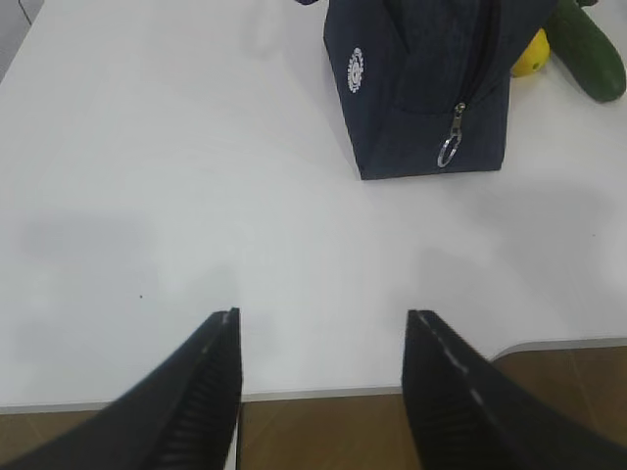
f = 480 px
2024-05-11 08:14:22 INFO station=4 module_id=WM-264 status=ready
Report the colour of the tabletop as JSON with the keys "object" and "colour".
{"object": "tabletop", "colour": "white"}
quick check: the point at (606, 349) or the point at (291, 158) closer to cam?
The point at (606, 349).
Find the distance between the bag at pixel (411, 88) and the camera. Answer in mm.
343 millimeters.
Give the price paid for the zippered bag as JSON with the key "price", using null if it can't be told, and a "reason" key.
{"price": null, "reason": "The photo doesn't show what was paid for the bag."}
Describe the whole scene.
A dark navy fabric bag with a zip pull and a round white emblem sits on a white tabletop near the top of the view. Beside it, at the upper right, are a yellow fruit and a long green vegetable, both partly in view. Two dark gripper fingers reach in from the bottom, with a brown surface visible beyond the table's edge.
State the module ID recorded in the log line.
WM-264
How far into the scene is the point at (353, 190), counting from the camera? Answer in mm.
421 millimeters.
